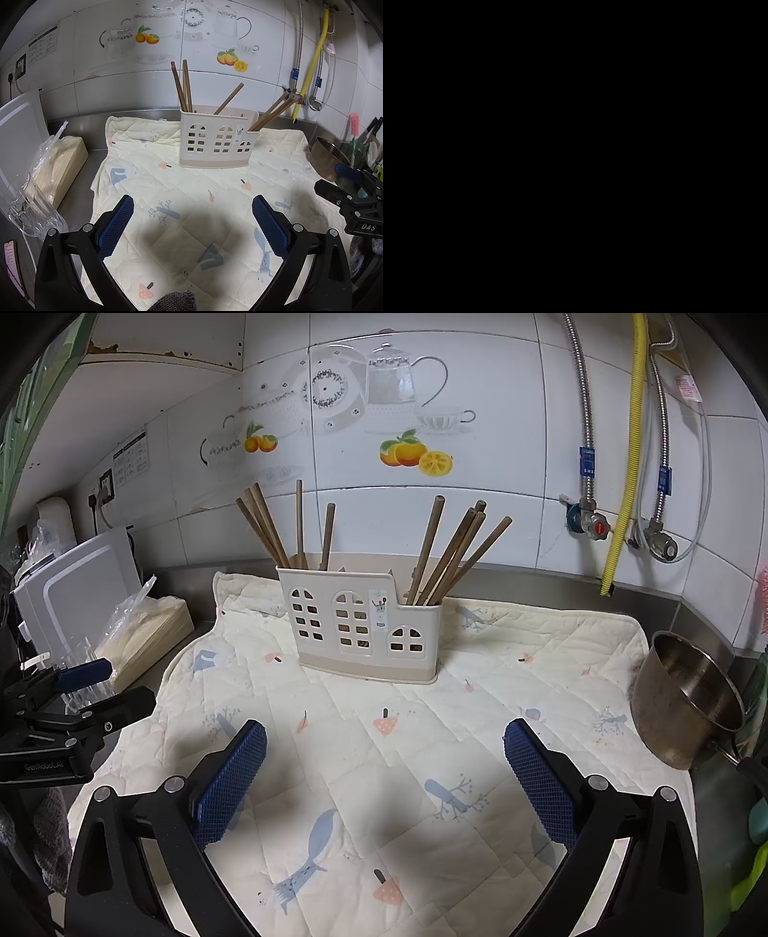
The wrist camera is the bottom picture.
how far away is the white tiled wall at <505, 504> from the camera in this shot
I need it in mm.
=> 353 millimetres
From the camera, how far is the cream quilted cloth at <480, 696> in mm?
=> 336 millimetres
What's the straight distance from the steel counter at <551, 581> over to the beige plastic windowed utensil holder at <364, 628> in mm?
=> 277 millimetres
Give me the range from the camera to the steel counter at <551, 581>. I need it in mm.
=> 372 millimetres
Say the depth of the beige plastic windowed utensil holder at <364, 628>. I need it in mm.
=> 334 millimetres
